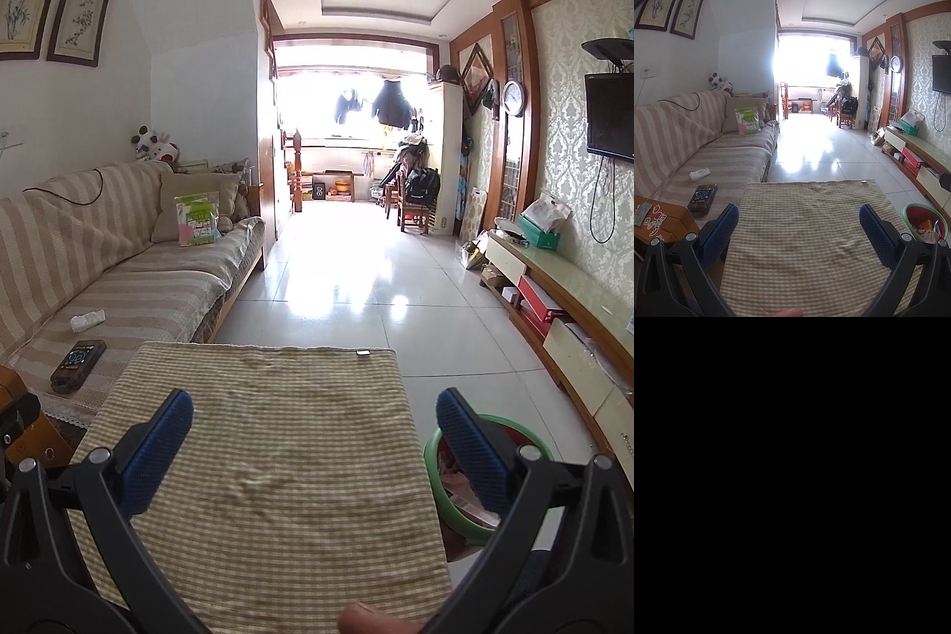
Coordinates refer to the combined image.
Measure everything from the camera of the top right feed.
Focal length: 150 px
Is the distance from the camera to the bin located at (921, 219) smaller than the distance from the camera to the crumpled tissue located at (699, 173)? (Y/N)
Y.

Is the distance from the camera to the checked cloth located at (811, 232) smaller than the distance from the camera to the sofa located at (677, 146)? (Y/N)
Y.

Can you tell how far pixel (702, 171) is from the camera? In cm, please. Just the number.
74.2

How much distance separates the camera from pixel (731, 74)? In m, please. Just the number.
1.720

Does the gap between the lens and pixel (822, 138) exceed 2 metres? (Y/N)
Y.

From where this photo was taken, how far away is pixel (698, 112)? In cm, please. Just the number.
99.2

